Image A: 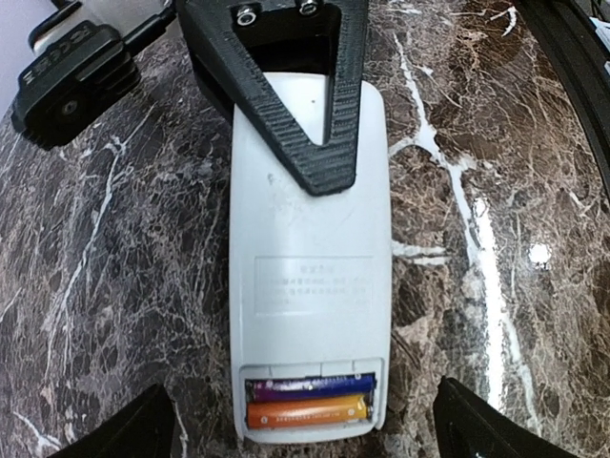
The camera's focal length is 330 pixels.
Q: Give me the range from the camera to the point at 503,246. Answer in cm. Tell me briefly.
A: Roughly 13.8 centimetres.
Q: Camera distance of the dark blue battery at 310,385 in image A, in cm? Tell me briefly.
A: Close to 9.9 centimetres.
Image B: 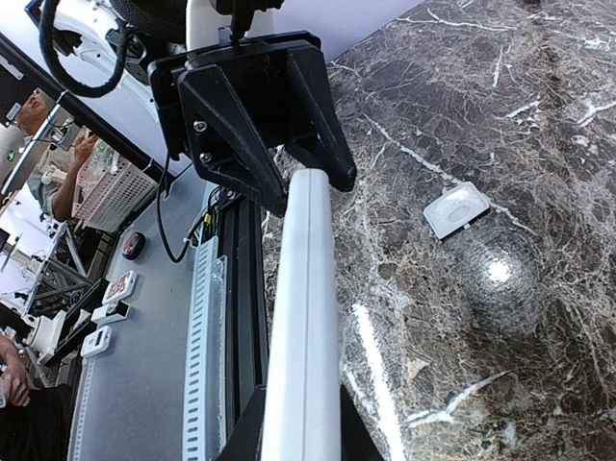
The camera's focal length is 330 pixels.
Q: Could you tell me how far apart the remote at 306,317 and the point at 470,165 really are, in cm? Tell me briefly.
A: Just about 24.5 centimetres.
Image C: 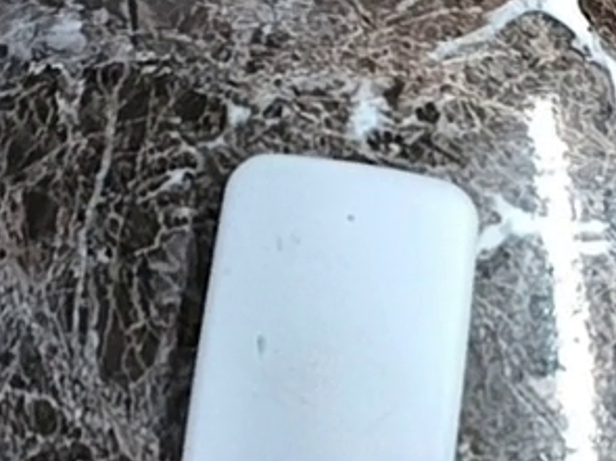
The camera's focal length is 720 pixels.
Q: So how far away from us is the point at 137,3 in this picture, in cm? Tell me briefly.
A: Roughly 17.8 centimetres from the viewpoint.
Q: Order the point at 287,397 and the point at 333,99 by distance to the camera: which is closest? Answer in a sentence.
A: That's the point at 287,397.
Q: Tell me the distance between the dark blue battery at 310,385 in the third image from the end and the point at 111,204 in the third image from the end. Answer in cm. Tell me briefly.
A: About 18.8 centimetres.
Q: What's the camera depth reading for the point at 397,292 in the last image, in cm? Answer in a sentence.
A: The camera is 14.2 centimetres from the point at 397,292 in the last image.
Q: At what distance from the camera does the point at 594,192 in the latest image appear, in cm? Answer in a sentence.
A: The depth is 16.8 centimetres.
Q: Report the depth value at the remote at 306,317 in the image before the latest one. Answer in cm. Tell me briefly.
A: About 8.0 centimetres from the camera.
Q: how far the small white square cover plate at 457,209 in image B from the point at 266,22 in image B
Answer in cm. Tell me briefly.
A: Roughly 19.3 centimetres.
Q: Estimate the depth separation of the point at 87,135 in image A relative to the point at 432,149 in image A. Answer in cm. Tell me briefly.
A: Just about 8.7 centimetres.
